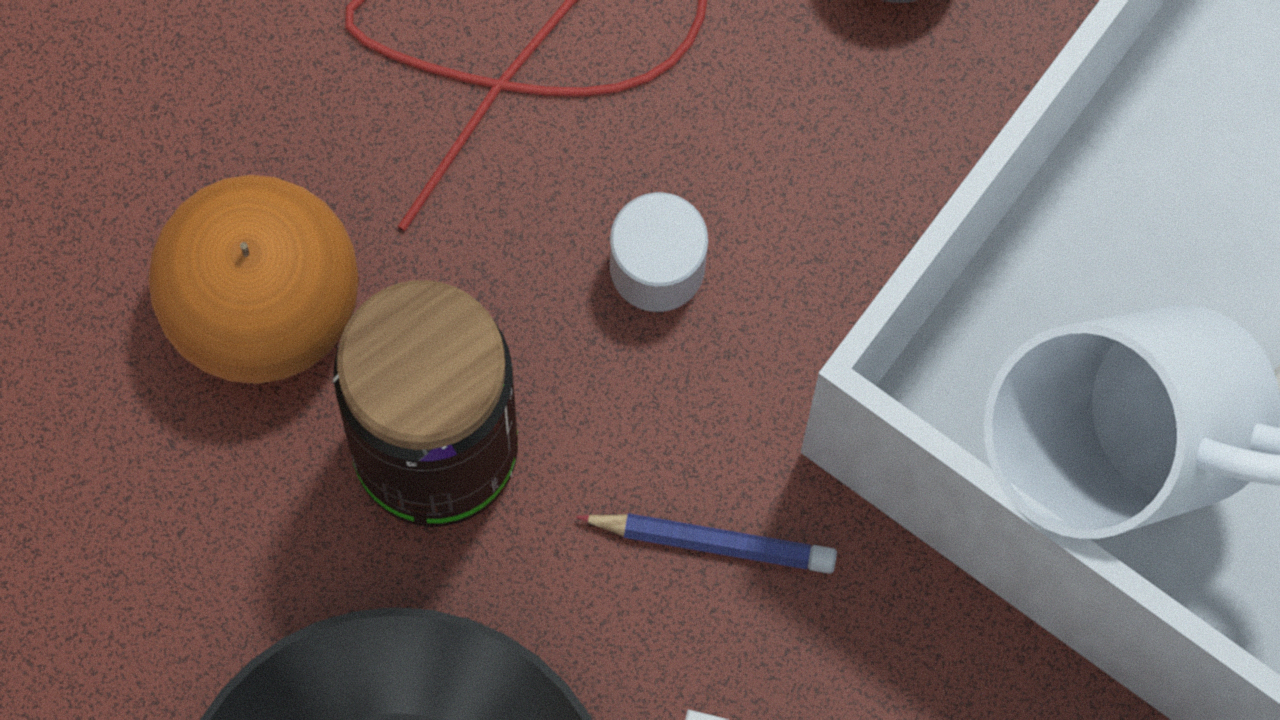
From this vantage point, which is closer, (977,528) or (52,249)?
(977,528)

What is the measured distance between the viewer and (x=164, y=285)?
1.428 metres

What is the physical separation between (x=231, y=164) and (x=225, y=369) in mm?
99

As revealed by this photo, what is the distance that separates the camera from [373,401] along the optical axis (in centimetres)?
133.8

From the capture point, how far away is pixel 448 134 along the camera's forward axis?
1.501m

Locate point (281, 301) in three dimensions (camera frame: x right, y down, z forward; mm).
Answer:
(-126, -21, 1418)

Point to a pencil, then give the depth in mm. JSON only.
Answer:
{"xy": [717, 541], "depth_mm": 1456}

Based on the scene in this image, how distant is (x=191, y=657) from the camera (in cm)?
145.2

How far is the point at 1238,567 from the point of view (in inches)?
57.54

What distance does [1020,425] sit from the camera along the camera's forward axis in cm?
136.9

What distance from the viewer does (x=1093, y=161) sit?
1498 mm

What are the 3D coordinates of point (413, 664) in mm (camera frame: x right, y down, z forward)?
(-81, 109, 1439)

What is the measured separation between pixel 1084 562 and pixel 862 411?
0.297 feet

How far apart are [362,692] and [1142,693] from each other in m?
0.279

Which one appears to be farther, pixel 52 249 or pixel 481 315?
pixel 52 249

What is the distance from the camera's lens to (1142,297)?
148.6 centimetres

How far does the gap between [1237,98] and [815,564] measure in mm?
239
